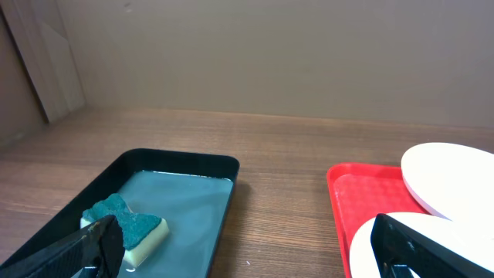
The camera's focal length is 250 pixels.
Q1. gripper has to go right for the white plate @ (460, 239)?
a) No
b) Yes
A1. b

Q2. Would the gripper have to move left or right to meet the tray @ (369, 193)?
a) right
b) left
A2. a

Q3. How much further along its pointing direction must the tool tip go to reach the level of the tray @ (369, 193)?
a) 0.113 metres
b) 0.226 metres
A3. b

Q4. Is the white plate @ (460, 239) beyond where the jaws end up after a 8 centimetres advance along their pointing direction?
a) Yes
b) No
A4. a

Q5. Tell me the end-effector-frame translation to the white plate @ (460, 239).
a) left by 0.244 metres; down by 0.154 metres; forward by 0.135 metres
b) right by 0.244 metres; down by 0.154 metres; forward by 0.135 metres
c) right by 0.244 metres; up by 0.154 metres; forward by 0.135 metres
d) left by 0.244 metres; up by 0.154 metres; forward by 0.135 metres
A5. b

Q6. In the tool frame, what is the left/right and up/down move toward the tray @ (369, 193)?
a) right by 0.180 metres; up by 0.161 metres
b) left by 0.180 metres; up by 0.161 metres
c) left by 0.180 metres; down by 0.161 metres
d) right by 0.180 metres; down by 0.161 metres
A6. d

